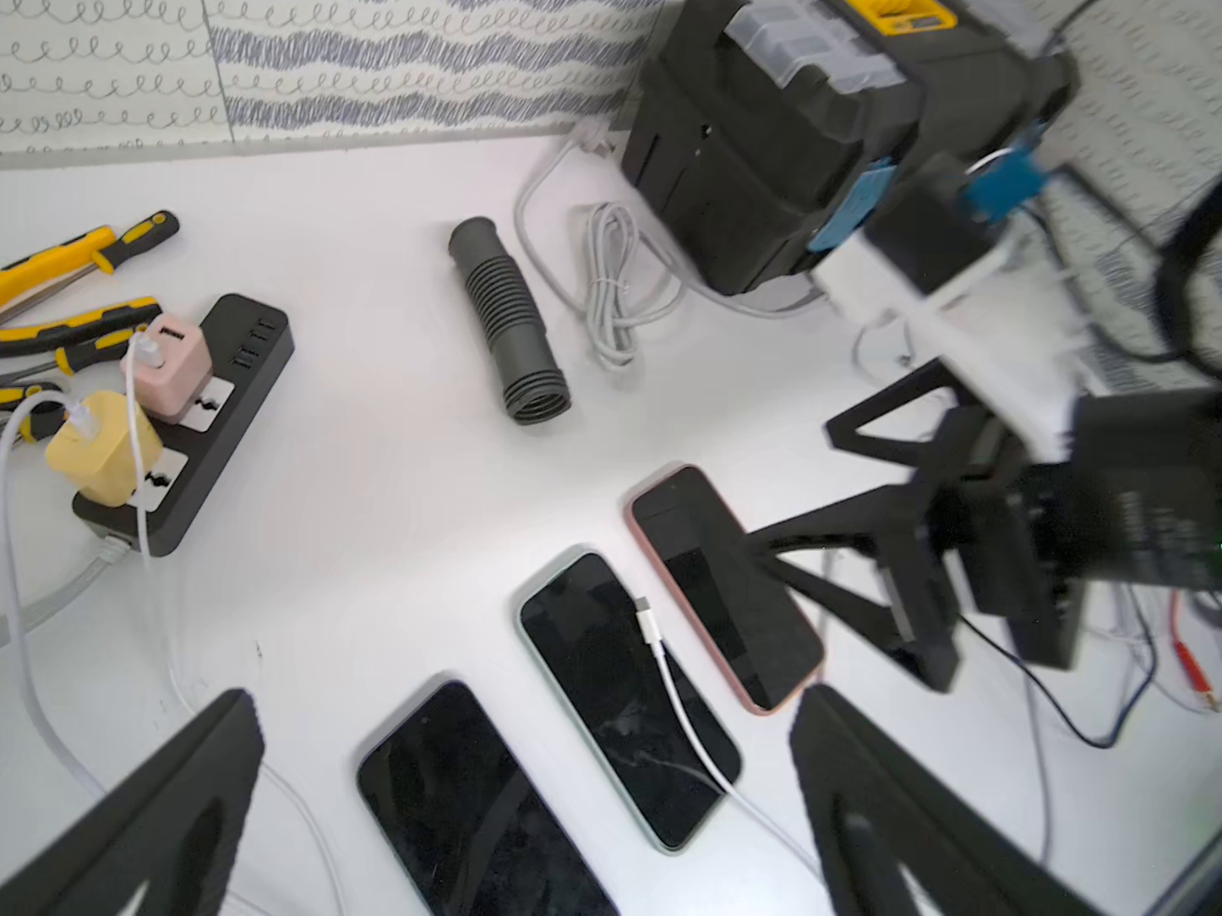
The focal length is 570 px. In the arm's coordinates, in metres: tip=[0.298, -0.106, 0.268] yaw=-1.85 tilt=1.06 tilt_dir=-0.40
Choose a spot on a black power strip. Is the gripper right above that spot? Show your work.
Black power strip: pixel (202, 420)
Going straight down, the gripper lands at: (430, 766)
Gap right in the image ≈ -0.152 m
Gap up in the image ≈ 0.164 m
Image right, in the arm's axes = (cos(yaw), sin(yaw)) = (cos(-1.85), sin(-1.85)) = (-0.276, -0.961)
Image up, in the arm's axes = (-sin(yaw), cos(yaw)) = (0.961, -0.276)
Move = gap right * image right + gap up * image up = -0.152 * (-0.276, -0.961) + 0.164 * (0.961, -0.276) = (0.200, 0.101) m
Target = tip + move = (0.298, -0.106) + (0.200, 0.101) = (0.498, -0.005) m
Distance to move = sqrt(0.200^2 + 0.101^2) = 0.224 m
Lined up (within 0.02 m)? 0.224 >= 0.02, so no
